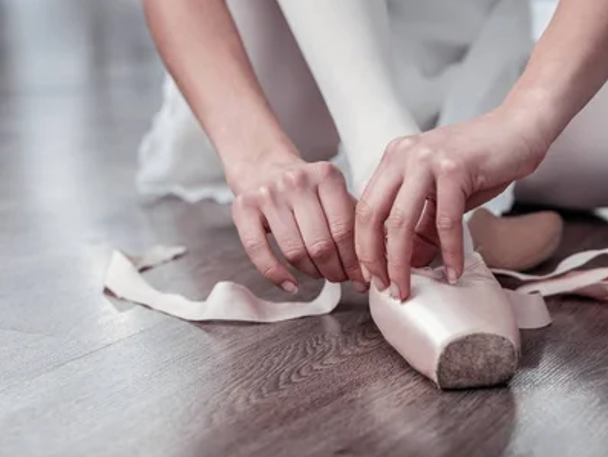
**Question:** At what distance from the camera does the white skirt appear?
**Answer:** 1.70 metres

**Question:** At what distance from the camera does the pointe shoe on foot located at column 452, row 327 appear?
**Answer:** 1.20 metres

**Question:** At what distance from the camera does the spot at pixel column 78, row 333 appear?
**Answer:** 1.33 metres

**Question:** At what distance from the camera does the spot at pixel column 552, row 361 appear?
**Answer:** 1.26 metres

